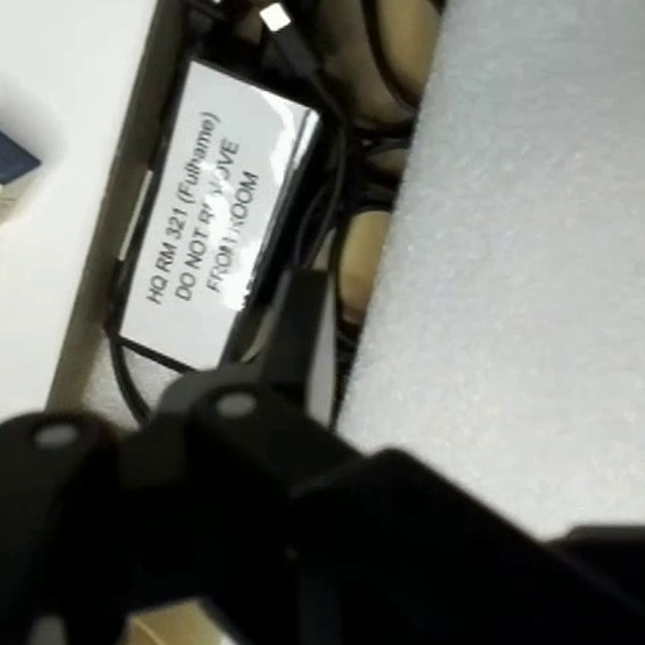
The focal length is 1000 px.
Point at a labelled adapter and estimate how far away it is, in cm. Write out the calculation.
Location: (218, 219)
Edges: (162, 148), (300, 180)
Size in the image = sqrt((300 - 162)^2 + (180 - 148)^2) = 142 px
Physical size ≈ 4.6 cm
Distance from the camera = focal length * physical size / size in the image = 1000 * 4.6 / 142 = 32.4 cm
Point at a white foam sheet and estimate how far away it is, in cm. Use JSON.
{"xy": [619, 180], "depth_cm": 28.0}
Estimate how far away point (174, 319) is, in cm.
33.5
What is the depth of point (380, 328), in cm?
31.7
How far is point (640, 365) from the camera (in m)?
0.288
